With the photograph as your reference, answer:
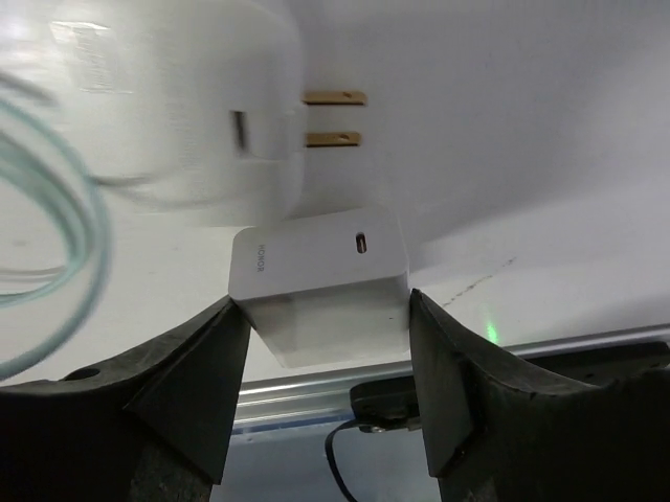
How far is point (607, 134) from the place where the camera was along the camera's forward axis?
132 mm

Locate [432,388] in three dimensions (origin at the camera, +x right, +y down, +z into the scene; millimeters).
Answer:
(22, 34, 101)

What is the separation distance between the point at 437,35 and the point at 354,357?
0.381 ft

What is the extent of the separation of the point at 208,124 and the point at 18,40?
47 mm

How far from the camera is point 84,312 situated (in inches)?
7.08

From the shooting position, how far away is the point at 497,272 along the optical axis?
185 millimetres

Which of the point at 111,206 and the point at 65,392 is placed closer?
the point at 65,392

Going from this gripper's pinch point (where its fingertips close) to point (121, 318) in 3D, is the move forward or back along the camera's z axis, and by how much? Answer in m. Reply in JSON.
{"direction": "forward", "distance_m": 0.037}

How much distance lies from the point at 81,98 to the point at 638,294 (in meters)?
0.251

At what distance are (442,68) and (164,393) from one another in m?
0.103

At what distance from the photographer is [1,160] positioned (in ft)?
0.391

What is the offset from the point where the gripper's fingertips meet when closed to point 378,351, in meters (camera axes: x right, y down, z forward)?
(0.019, 0.022, 0.014)

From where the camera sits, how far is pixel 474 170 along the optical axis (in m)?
0.139

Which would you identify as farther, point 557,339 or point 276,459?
point 276,459

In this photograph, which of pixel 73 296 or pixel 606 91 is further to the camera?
pixel 73 296

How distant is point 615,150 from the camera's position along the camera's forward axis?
137mm

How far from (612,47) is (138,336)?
21.7cm

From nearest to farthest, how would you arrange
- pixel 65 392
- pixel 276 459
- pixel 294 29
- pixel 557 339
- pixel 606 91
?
1. pixel 65 392
2. pixel 294 29
3. pixel 606 91
4. pixel 557 339
5. pixel 276 459

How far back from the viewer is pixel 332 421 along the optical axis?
30.2cm

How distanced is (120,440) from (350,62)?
0.318 feet

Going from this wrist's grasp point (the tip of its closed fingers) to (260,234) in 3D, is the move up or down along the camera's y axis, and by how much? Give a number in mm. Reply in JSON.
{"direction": "up", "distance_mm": 23}

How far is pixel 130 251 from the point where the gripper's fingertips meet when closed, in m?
0.077

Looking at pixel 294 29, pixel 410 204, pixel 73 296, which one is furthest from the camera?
pixel 73 296

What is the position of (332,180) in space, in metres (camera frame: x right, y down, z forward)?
(-0.004, -0.023, 0.136)

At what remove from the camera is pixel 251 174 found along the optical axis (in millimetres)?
114

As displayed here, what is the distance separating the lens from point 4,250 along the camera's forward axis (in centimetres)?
14.7

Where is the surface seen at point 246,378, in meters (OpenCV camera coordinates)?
(-0.058, 0.077, 0.244)
